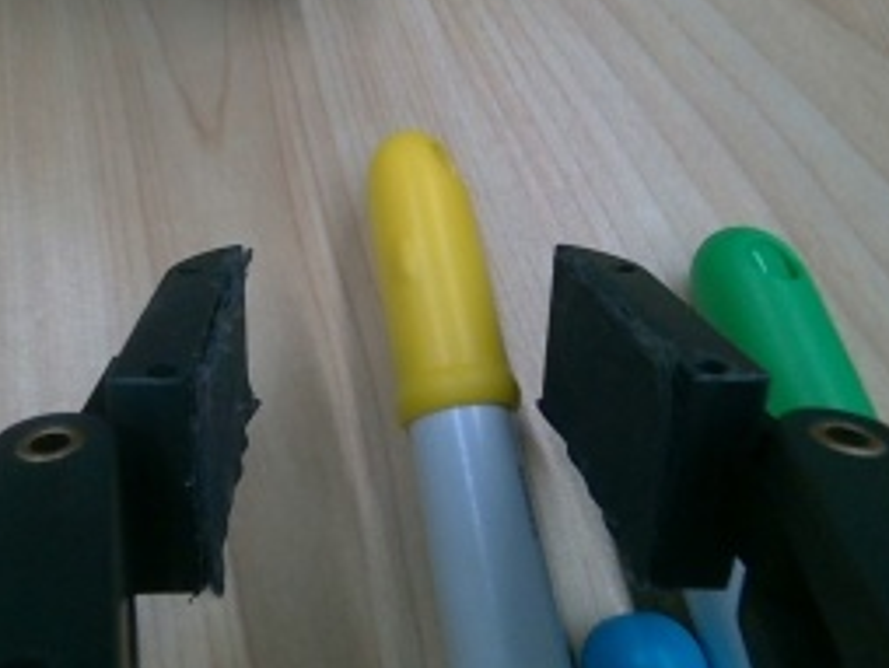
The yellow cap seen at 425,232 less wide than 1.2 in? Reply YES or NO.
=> YES
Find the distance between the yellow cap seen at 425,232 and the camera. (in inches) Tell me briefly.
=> The camera is separated from the yellow cap seen at 425,232 by 4.4 in.
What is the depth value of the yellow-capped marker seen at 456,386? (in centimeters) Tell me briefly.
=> The yellow-capped marker seen at 456,386 lies at roughly 10.1 cm from the camera.
